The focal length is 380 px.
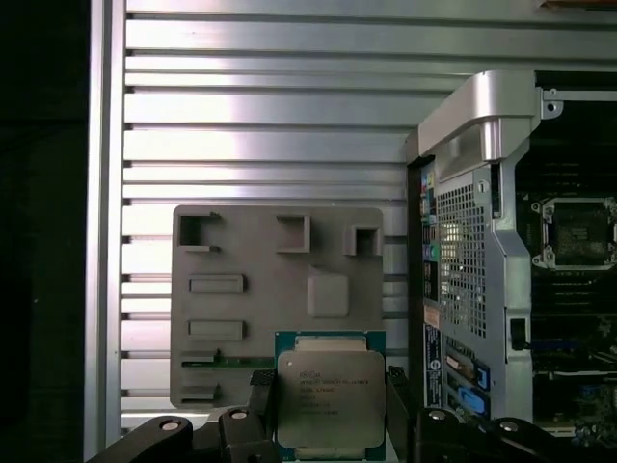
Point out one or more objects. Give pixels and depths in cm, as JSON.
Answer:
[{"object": "cpu", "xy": [332, 387], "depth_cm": 14.9}, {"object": "fixture", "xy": [279, 289], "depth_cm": 39.7}, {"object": "socket", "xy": [579, 232], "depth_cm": 39.2}]

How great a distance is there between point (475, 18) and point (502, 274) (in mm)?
322

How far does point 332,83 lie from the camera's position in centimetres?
41.1

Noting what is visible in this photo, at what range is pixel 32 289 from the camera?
120.3 centimetres

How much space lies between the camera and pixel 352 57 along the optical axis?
1.351 ft

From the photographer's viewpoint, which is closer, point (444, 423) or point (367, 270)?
point (444, 423)

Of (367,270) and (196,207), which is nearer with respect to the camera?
(196,207)

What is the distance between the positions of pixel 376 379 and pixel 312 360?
2.6 cm

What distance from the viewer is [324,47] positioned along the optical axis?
1.349 ft

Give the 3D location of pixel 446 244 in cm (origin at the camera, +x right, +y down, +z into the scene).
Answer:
(12.2, 0.8, 33.1)

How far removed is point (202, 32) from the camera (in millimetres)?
407

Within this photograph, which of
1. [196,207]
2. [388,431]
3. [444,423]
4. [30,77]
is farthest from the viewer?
[30,77]

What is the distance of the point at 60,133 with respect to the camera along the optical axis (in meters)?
1.208

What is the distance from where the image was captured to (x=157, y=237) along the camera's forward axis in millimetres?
403

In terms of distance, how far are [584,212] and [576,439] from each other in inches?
9.21

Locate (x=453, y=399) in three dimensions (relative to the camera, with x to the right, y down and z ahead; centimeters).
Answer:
(14.0, 15.6, 36.1)

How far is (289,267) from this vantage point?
39.8 cm

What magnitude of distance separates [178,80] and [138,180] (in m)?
0.115
